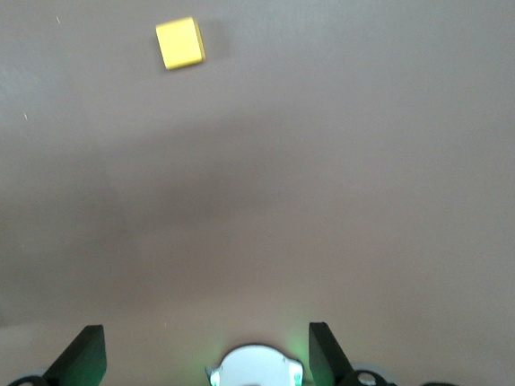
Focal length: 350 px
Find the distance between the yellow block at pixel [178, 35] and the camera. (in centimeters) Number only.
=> 44.3
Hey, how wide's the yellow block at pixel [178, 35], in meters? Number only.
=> 0.053
